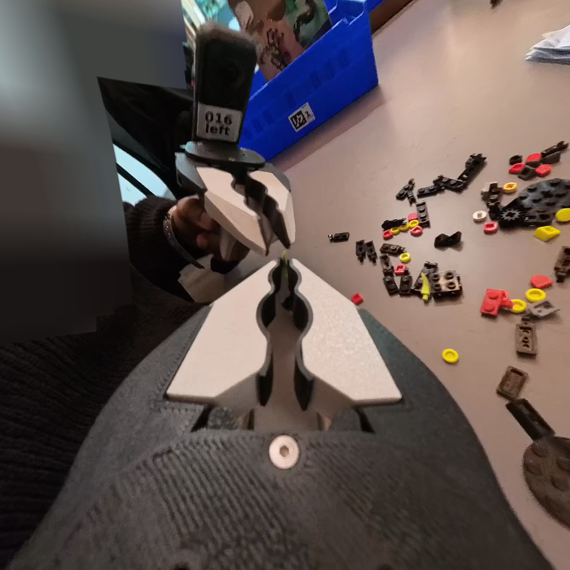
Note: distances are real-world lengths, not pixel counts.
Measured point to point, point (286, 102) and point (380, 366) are 472 mm apart.
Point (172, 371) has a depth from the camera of 71 mm.
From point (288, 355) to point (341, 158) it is 285 mm.
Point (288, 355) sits 220 mm from the camera.
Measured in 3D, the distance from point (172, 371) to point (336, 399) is 46 mm.
